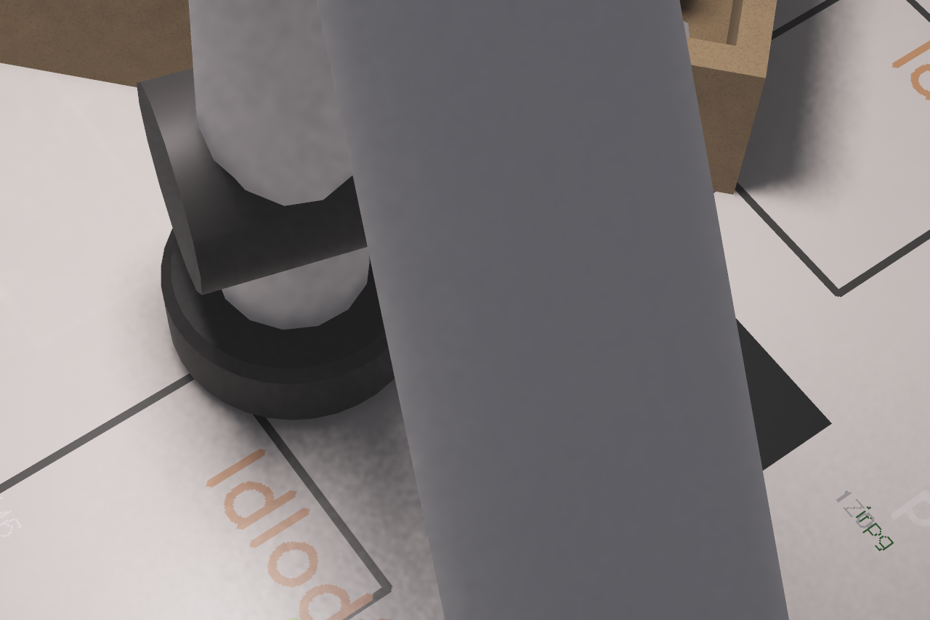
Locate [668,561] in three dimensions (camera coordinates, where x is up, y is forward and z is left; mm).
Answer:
(-38, 289, -31)

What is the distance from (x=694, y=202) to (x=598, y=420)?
0.122 ft

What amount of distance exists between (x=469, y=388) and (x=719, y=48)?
0.432 m

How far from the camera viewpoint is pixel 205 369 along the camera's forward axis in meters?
0.682

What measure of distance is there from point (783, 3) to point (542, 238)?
21.80 inches

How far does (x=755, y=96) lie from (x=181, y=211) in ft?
0.731

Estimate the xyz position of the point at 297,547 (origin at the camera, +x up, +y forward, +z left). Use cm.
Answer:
(-8.3, 67.1, 5.9)

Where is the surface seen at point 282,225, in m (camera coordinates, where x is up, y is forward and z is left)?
(0.027, 0.605, 0.058)

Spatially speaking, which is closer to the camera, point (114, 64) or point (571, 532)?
point (571, 532)

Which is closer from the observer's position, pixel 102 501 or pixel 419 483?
pixel 419 483

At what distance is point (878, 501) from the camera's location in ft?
2.258

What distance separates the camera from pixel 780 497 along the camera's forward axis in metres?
0.688

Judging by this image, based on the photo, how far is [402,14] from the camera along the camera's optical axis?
0.278 meters

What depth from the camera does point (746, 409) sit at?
303 millimetres

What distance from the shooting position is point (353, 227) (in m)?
0.616

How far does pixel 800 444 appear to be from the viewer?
0.699m

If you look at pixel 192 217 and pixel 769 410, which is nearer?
pixel 192 217

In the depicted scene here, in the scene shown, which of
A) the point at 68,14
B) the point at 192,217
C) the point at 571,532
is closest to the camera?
the point at 571,532

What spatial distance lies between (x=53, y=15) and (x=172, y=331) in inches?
5.58

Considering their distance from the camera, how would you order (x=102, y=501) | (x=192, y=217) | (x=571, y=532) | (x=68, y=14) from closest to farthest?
(x=571, y=532) → (x=192, y=217) → (x=102, y=501) → (x=68, y=14)

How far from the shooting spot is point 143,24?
0.735 metres

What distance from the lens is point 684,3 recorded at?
79.9 centimetres

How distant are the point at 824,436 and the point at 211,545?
0.740 ft
